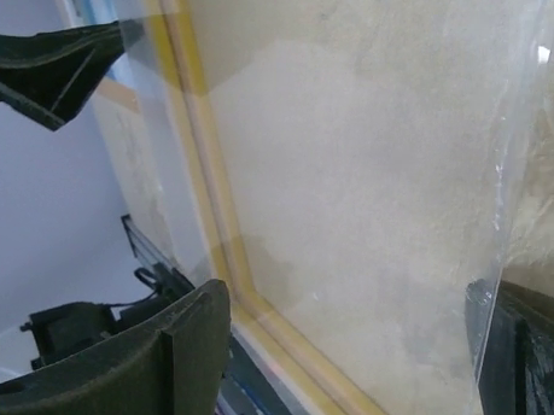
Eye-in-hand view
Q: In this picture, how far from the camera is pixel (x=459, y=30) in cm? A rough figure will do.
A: around 12 centimetres
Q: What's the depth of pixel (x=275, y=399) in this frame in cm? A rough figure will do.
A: around 39 centimetres
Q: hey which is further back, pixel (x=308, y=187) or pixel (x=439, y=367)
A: pixel (x=308, y=187)
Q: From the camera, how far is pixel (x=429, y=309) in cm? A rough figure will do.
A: around 17 centimetres
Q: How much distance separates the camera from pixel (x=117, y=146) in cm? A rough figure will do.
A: around 66 centimetres
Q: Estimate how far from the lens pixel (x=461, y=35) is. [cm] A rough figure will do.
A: around 12 centimetres
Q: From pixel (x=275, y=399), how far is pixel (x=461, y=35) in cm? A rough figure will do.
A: around 32 centimetres
